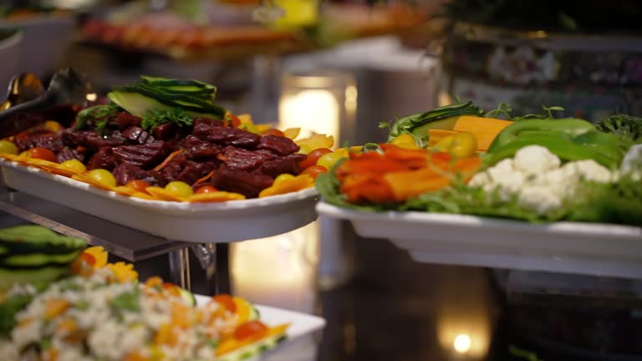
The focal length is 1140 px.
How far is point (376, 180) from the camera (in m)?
0.86
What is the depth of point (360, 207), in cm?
86.5
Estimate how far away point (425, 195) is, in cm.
86.9
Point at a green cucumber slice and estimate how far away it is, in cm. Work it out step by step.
Location: (175, 82)
Edges: (140, 78), (216, 87)
Size in the image = sqrt((216 - 140)**2 + (87 - 78)**2) = 77 px
Real size ~ 7.0 cm
Distance = focal length * real size / size in the image = 1140 * 7.0 / 77 = 103.6 cm
